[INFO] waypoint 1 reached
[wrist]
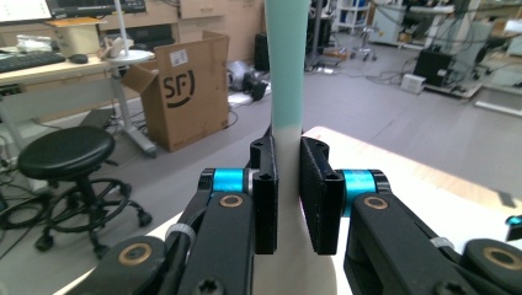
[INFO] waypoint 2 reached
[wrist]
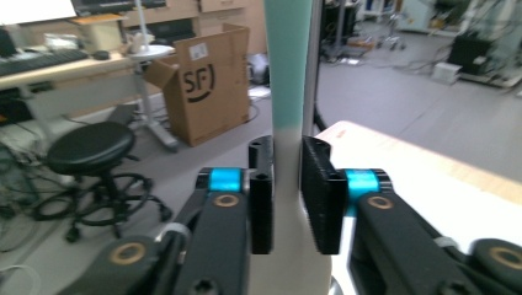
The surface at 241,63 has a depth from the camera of 6 feet.
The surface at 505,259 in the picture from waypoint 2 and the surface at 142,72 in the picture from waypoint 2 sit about 6 feet from each other.
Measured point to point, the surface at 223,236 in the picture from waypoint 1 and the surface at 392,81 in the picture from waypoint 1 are 12 feet apart.
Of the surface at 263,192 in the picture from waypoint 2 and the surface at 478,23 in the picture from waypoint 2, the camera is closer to the surface at 263,192 in the picture from waypoint 2.
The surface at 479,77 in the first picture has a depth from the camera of 11 feet.
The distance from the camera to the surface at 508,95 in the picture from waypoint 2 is 8 feet.
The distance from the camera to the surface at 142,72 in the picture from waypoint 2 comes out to 6 feet.
